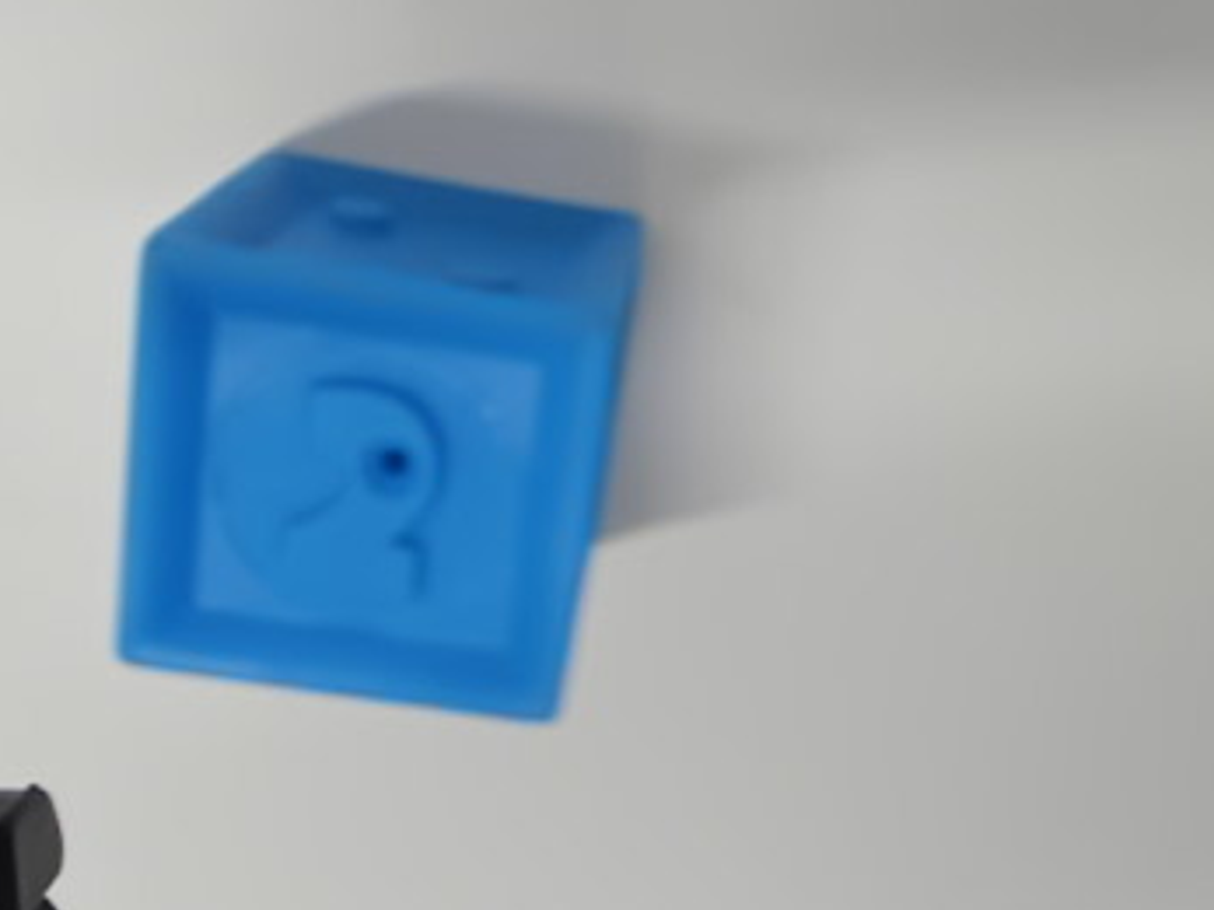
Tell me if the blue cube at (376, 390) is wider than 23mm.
Yes.
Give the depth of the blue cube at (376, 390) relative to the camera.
I'd estimate 20.6cm.
